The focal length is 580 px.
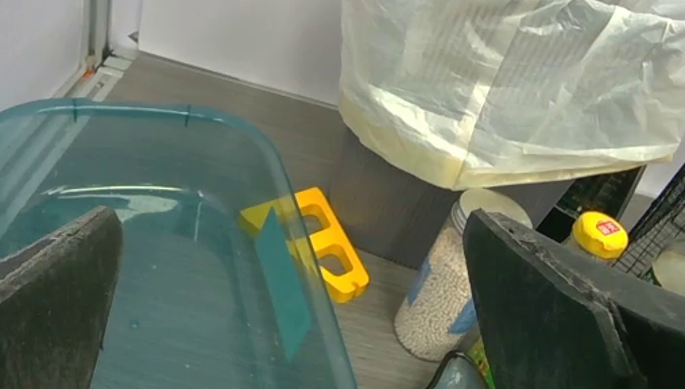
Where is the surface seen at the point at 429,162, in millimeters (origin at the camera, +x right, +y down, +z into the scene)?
(65, -24, 444)

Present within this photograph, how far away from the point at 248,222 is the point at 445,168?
193 mm

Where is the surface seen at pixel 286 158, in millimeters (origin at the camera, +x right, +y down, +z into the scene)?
(-64, -41, 661)

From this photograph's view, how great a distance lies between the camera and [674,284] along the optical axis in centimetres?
42.6

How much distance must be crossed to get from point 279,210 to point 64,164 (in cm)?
20.9

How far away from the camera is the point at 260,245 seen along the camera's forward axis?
507 mm

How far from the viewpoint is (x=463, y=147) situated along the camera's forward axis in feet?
1.433

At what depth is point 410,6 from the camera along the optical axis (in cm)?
40.0

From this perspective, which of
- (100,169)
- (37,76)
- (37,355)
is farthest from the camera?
(37,76)

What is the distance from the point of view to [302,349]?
1.378ft

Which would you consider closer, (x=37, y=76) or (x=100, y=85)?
(x=37, y=76)

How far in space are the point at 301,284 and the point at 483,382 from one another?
0.525ft

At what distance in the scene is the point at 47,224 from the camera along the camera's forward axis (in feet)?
1.620

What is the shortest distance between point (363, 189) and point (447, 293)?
13.4cm

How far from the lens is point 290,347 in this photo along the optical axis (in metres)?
0.435

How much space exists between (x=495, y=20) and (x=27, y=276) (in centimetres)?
35.7

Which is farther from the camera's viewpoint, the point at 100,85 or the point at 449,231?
the point at 100,85

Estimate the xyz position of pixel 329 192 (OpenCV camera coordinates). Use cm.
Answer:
(-1.4, -0.3, 59.5)

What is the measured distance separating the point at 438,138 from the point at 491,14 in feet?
0.322

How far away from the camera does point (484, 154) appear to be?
0.432 metres

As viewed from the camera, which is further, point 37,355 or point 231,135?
point 231,135

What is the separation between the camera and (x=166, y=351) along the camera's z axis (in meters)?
0.443

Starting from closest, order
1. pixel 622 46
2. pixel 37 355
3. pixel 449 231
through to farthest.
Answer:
pixel 37 355
pixel 622 46
pixel 449 231
